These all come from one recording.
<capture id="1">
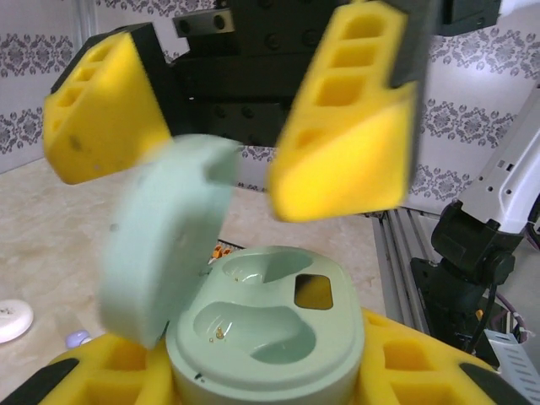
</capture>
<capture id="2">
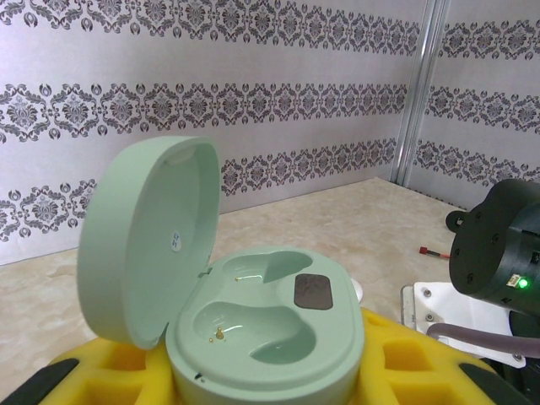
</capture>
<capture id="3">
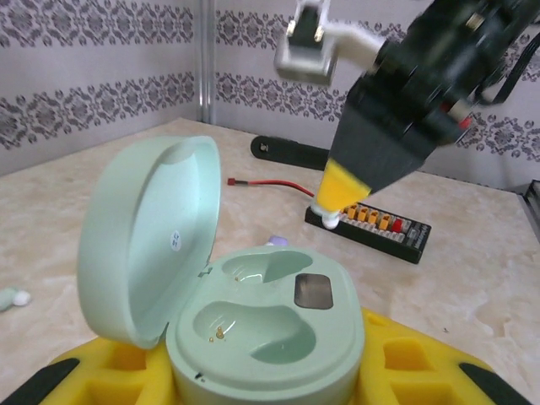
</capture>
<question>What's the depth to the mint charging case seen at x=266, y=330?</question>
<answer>approximately 69 millimetres</answer>
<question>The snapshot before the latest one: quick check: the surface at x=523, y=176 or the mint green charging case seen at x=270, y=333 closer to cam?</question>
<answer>the mint green charging case seen at x=270, y=333</answer>
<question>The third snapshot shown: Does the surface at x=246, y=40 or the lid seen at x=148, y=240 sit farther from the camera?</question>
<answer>the surface at x=246, y=40</answer>
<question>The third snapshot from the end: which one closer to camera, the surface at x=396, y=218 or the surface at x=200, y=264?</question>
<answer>the surface at x=200, y=264</answer>
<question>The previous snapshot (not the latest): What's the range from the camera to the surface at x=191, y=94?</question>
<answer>approximately 530 millimetres</answer>
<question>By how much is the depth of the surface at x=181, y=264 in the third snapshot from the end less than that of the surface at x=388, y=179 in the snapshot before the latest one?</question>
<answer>857 millimetres</answer>
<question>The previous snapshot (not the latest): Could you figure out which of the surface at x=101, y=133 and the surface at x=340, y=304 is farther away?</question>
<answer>the surface at x=101, y=133</answer>
